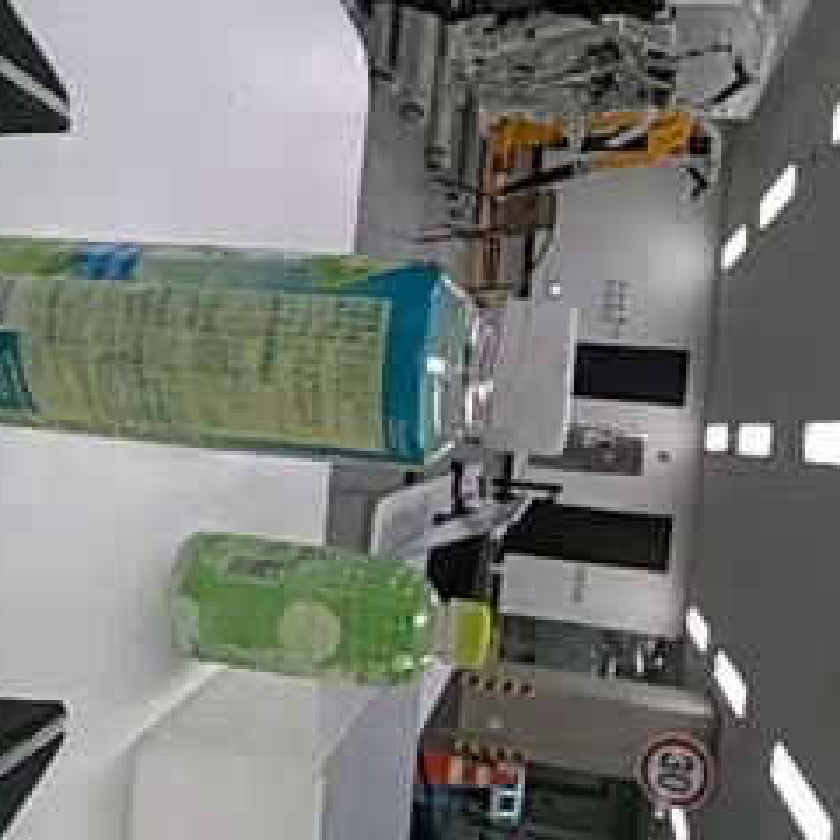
Question: To pick up the bottle at (285, 607), how wide is it across in millimetres? Number only.
Answer: 60

Question: The bottle at (285, 607) — how long is it in millimetres? Number only.
Answer: 158

Question: Camera-to-bottle at (285, 607) range in millimetres? Number only.
Answer: 356

